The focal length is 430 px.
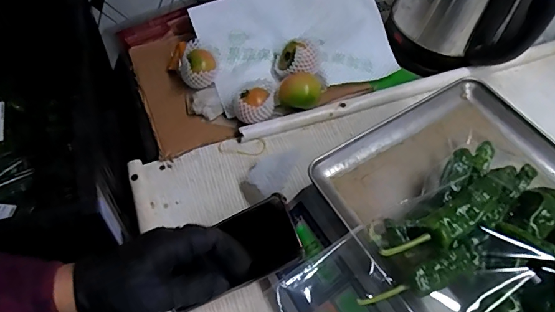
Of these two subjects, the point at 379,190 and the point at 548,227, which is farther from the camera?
the point at 379,190

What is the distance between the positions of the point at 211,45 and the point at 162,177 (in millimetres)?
215

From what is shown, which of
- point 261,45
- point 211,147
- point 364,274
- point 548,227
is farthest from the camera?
point 261,45

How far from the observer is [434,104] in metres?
0.479

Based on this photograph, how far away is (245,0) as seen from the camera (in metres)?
0.655

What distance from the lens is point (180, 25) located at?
0.695 meters

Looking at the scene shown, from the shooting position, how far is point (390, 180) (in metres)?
0.443

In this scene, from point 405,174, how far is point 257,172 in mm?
188

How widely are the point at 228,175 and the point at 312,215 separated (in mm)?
168

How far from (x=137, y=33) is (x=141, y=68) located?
58 mm

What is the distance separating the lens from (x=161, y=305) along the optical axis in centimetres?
31.3

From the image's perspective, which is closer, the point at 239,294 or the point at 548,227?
the point at 548,227

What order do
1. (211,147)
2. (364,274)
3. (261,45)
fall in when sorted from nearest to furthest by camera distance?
(364,274) → (211,147) → (261,45)

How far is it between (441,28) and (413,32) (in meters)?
0.040

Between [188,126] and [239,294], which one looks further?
[188,126]

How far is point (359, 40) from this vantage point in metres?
0.670

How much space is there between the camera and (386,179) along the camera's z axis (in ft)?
1.454

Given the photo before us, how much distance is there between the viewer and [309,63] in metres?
0.627

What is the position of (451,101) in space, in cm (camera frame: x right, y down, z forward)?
(19.4, -6.0, 48.4)

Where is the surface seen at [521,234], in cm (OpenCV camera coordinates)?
(19.2, 6.2, 34.5)

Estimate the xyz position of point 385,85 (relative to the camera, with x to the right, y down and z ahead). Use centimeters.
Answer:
(15.9, -10.4, 64.0)

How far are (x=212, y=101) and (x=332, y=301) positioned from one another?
333mm

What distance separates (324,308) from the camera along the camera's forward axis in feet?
1.433
